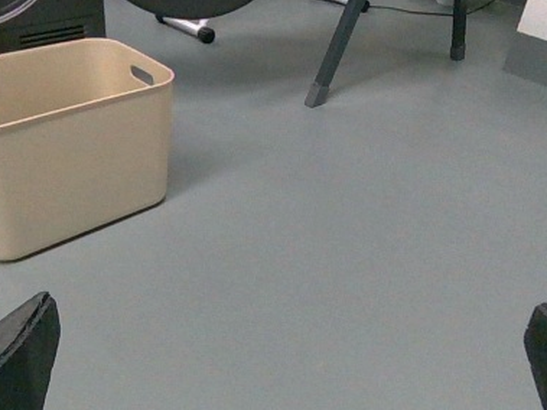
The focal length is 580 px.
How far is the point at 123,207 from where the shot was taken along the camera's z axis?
0.990 m

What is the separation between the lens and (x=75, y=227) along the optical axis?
93.7 cm

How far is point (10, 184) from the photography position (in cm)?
81.2

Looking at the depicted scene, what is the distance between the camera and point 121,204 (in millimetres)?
985

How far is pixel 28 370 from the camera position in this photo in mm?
85

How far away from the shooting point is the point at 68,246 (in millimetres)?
939

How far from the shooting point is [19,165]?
31.74 inches

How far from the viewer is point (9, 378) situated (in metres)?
0.079
